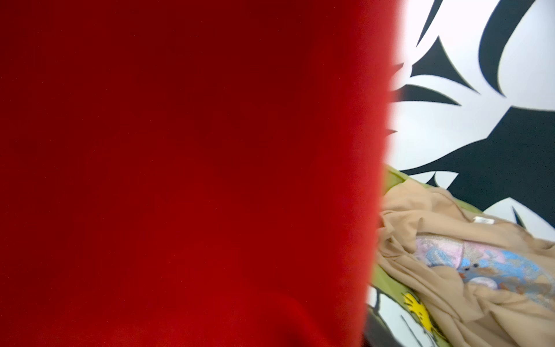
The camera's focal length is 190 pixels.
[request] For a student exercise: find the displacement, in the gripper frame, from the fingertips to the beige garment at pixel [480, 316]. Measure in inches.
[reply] Right 8.0 inches, down 4.0 inches, forward 1.7 inches.
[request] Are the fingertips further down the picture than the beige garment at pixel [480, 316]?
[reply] No.
